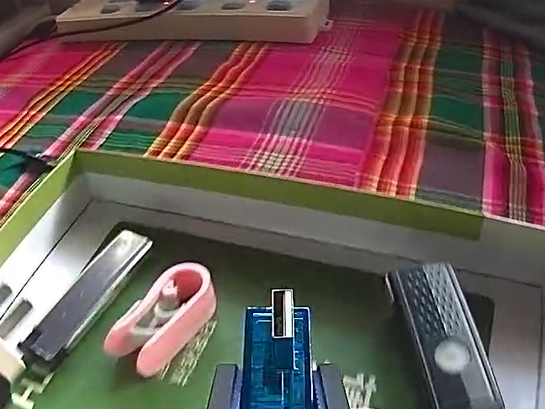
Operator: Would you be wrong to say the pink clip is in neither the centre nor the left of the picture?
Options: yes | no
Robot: yes
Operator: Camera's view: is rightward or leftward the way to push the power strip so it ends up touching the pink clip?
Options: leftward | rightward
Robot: leftward
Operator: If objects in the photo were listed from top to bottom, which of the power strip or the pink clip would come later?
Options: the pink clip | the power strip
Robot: the pink clip
